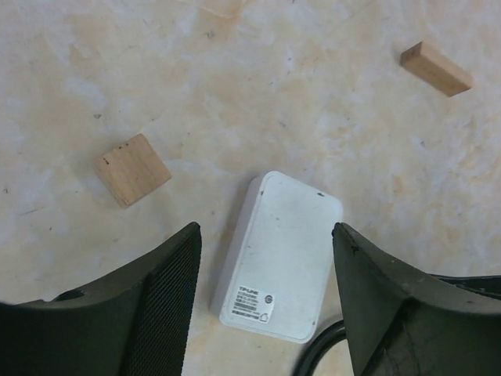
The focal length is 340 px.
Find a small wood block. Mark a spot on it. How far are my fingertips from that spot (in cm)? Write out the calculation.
Where the fingertips would meet: pixel (267, 232), depth ≈ 14.9 cm
Small wood block: pixel (131, 170), depth ≈ 18.2 cm
Ahead = object depth - fingertip depth = 18.2 - 14.9 = 3.3 cm
Right of the fingertips ≈ -7.3 cm
Down from the fingertips ≈ -2.9 cm
Total distance = √(ahead² + right² + down²) = √(3.3² + (-7.3)² + (-2.9)²) = 8.5 cm
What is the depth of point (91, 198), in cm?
19.9
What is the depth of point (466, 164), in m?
0.357
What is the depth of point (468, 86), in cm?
33.7
